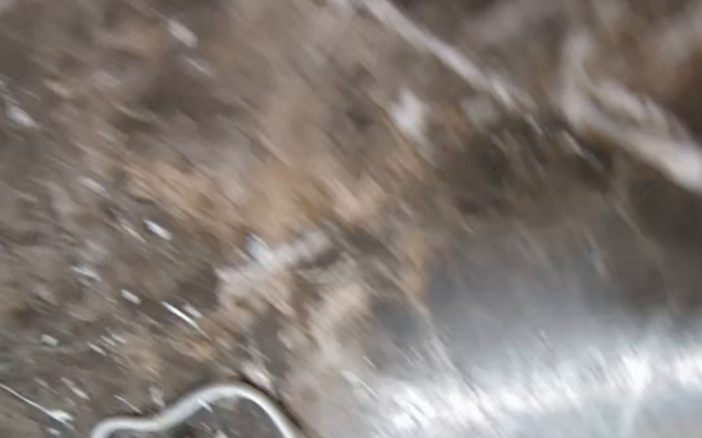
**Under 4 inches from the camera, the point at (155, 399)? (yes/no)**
no

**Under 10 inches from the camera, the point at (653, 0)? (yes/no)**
yes

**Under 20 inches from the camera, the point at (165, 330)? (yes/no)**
yes

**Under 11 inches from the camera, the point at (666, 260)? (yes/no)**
yes

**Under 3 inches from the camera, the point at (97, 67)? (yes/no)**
no

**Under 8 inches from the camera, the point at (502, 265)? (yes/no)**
yes

